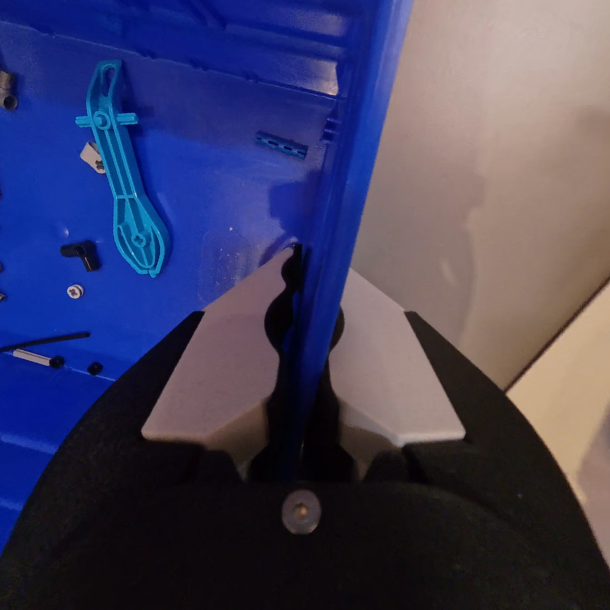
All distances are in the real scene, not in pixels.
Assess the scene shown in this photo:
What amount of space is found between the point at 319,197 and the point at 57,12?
117 mm

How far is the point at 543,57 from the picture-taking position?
127 mm

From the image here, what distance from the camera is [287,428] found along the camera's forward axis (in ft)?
0.294

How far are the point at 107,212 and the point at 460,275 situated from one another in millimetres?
182

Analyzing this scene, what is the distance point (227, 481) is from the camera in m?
0.058

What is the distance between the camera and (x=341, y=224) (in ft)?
0.224

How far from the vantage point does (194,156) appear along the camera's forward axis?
153mm

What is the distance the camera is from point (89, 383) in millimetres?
211

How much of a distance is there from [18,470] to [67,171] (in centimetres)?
14.5

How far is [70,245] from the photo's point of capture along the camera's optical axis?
6.81 inches

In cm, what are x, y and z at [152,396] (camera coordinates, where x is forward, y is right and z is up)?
(7.2, -3.2, -1.9)

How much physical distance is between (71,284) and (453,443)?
0.679 feet

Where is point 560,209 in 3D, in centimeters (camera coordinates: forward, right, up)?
(14.8, 11.5, 4.4)

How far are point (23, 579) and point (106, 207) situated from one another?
0.526 feet

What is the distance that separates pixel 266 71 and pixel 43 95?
0.355 feet

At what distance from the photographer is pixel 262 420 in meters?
0.071

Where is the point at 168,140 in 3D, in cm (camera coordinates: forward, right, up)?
(15.1, -6.4, 7.7)

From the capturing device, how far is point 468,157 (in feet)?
0.482
